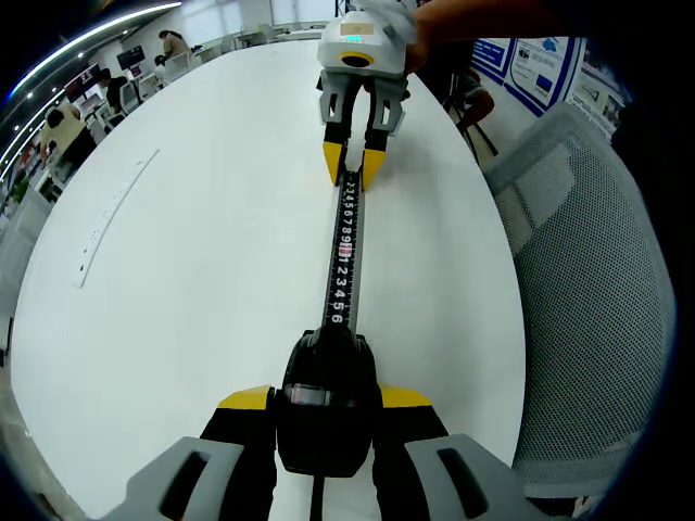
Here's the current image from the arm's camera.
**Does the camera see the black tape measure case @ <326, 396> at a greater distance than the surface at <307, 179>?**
No

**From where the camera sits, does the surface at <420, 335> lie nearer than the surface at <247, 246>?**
Yes

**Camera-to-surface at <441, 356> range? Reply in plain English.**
17.2 cm.

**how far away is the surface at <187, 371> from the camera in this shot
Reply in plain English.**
That's 16.3 cm.

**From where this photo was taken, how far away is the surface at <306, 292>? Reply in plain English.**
About 19.5 cm from the camera.

